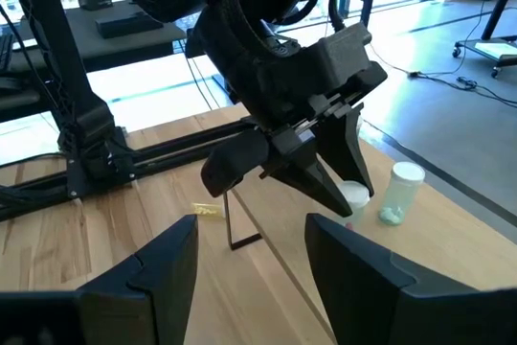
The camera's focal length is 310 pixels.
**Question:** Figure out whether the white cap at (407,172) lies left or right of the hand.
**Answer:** right

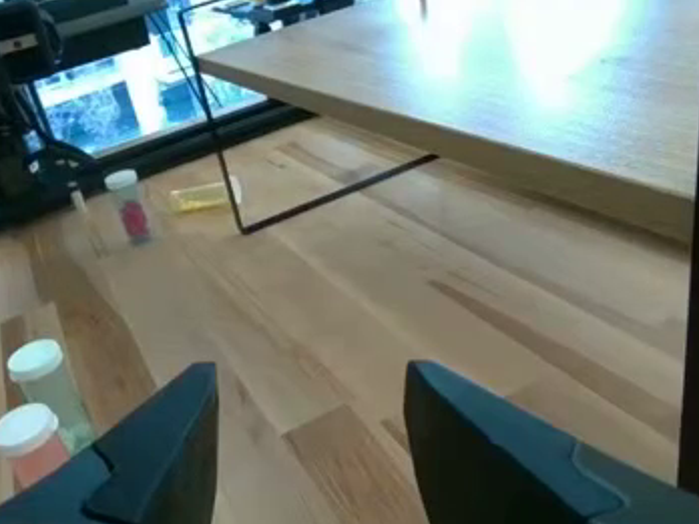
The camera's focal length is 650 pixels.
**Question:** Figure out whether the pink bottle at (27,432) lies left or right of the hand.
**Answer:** left

